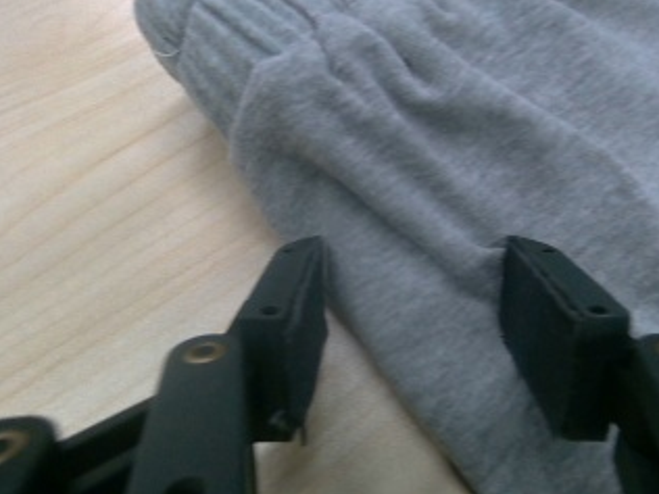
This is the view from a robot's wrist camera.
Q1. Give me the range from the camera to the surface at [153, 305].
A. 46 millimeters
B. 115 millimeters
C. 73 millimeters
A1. B

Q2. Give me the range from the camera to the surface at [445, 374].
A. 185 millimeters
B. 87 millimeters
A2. B

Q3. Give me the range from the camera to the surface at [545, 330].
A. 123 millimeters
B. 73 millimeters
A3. B

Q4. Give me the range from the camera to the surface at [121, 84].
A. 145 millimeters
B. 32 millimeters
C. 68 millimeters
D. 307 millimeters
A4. A

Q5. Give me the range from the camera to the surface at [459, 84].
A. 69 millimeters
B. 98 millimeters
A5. B

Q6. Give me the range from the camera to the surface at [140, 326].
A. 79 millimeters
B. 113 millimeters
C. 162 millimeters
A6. B

